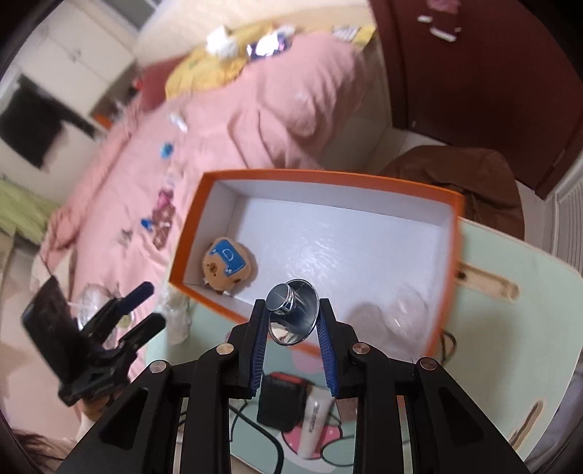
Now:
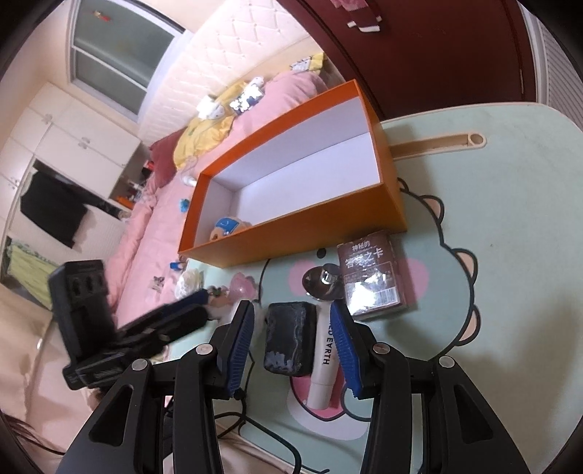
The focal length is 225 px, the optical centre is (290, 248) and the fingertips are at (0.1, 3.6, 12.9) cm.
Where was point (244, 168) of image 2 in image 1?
[261, 187]
